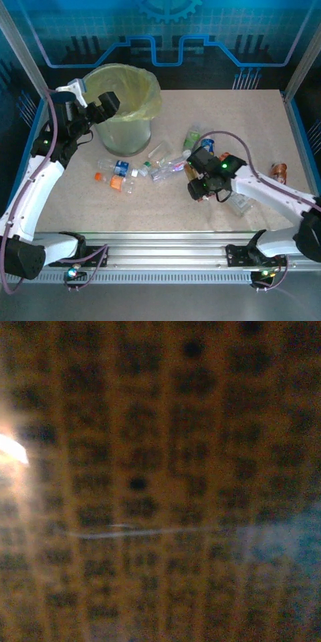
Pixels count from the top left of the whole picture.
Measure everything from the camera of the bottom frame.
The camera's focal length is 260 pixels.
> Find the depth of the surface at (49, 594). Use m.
It's 0.043 m away.
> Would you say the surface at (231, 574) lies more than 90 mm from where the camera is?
No
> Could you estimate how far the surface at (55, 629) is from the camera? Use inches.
It's 1.7 in away.
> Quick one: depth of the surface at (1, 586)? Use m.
0.042 m.
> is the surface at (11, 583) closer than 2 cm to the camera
No
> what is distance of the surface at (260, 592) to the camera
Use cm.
It's about 4.6 cm away.
